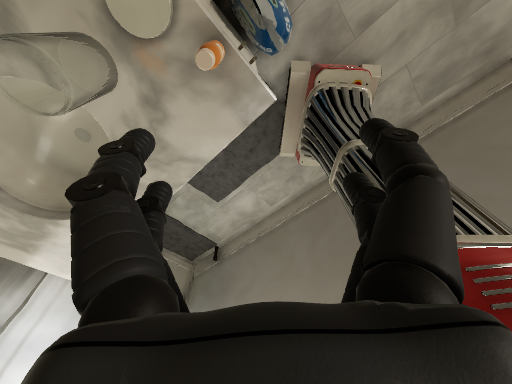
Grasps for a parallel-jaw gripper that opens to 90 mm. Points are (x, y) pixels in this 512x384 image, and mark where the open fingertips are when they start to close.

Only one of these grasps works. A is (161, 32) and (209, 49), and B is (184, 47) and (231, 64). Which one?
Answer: B

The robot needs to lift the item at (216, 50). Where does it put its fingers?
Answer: [[197, 37], [220, 72]]

